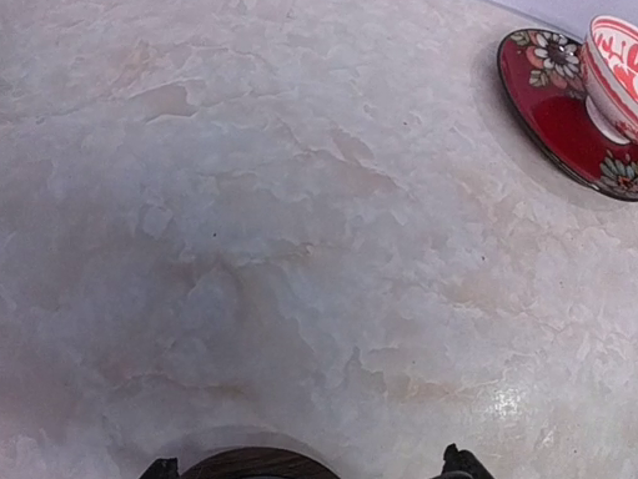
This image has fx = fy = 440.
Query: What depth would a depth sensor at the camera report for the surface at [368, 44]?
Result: About 28.5 centimetres from the camera.
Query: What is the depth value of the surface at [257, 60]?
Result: Somewhere near 26.4 centimetres.
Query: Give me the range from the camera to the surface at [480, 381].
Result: Around 20.1 centimetres.
